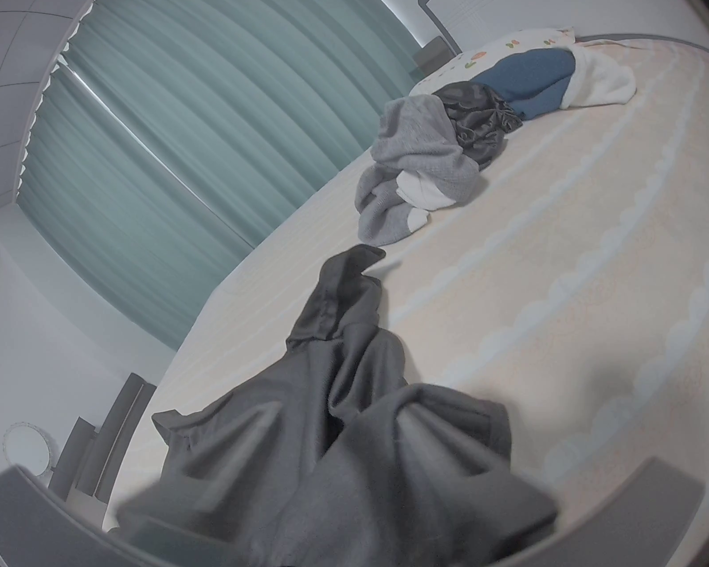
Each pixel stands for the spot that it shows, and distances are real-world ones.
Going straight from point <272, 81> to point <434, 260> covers 146 cm.
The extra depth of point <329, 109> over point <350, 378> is 97 cm.
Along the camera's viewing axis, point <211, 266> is 154 cm out.
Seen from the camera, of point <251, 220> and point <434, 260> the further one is point <251, 220>.
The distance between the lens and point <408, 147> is 26 cm.
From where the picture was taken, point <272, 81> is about 99 cm away.
